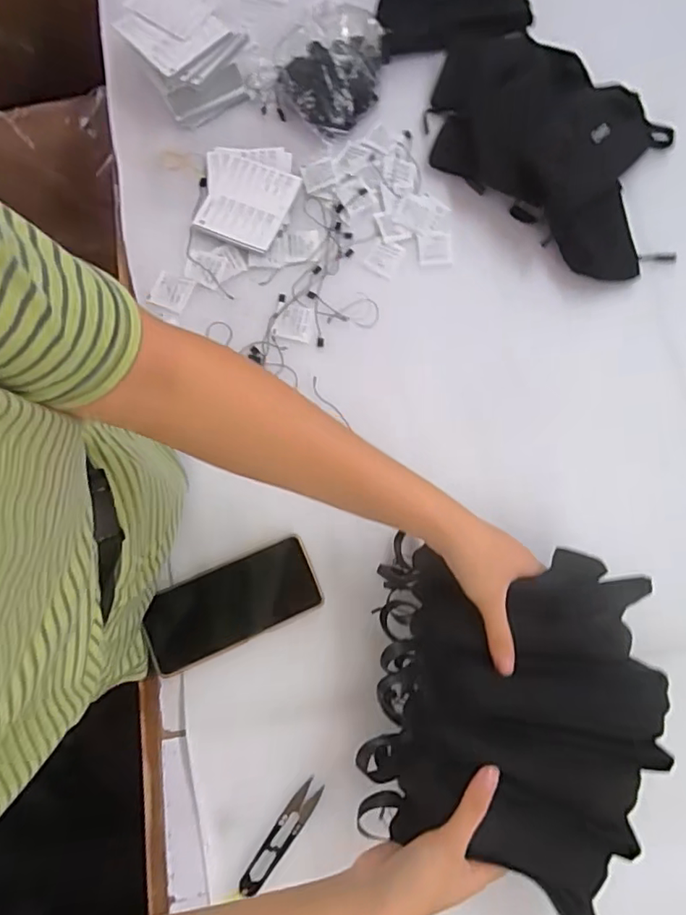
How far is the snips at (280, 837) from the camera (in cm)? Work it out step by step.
Opposite edges: (315, 786), (240, 897)
Physical size ≈ 12.0 cm
Size in the image = √((315 − 240)² + (897 − 786)²) = 134 px
Focal length ≈ 540 px
Depth = focal length × physical size / size in the image = 540 × 12.0 / 134 = 48.4 cm
